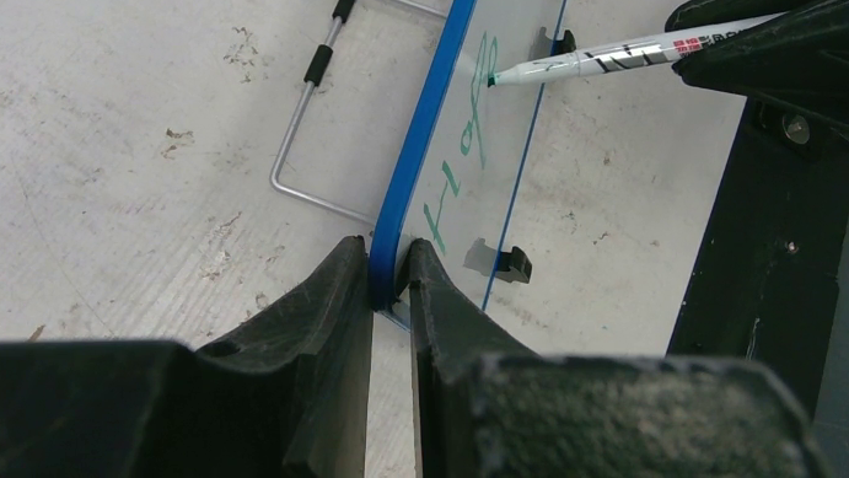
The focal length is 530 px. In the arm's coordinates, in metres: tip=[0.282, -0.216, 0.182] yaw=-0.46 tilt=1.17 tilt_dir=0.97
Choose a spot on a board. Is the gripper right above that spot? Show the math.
Board: pixel (446, 207)
Going straight down, the gripper lands at: (387, 250)
Gap right in the picture ~ 0.019 m
Gap up in the picture ~ 0.015 m
Picture right, in the arm's axes = (cos(yaw), sin(yaw)) = (cos(-0.46), sin(-0.46)) = (0.896, -0.444)
Picture up, in the arm's axes = (-sin(yaw), cos(yaw)) = (0.444, 0.896)
Move = gap right * picture right + gap up * picture up = 0.019 * (0.896, -0.444) + 0.015 * (0.444, 0.896) = (0.024, 0.005) m
Target = tip + move = (0.282, -0.216) + (0.024, 0.005) = (0.306, -0.211) m
Length of the move = sqrt(0.024**2 + 0.005**2) = 0.025 m
Lined up (within 0.02 m)? 0.025 >= 0.02, so no
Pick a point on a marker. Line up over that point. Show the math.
Marker: pixel (660, 48)
Going straight down, the gripper lands at: (387, 250)
Gap right in the picture ~ 0.092 m
Gap up in the picture ~ 0.073 m
Picture right, in the arm's axes = (cos(yaw), sin(yaw)) = (cos(-0.46), sin(-0.46)) = (0.896, -0.444)
Picture up, in the arm's axes = (-sin(yaw), cos(yaw)) = (0.444, 0.896)
Move = gap right * picture right + gap up * picture up = 0.092 * (0.896, -0.444) + 0.073 * (0.444, 0.896) = (0.115, 0.025) m
Target = tip + move = (0.282, -0.216) + (0.115, 0.025) = (0.397, -0.191) m
Length of the move = sqrt(0.115**2 + 0.025**2) = 0.118 m
Lined up already (within 0.02 m)? 0.118 >= 0.02, so no
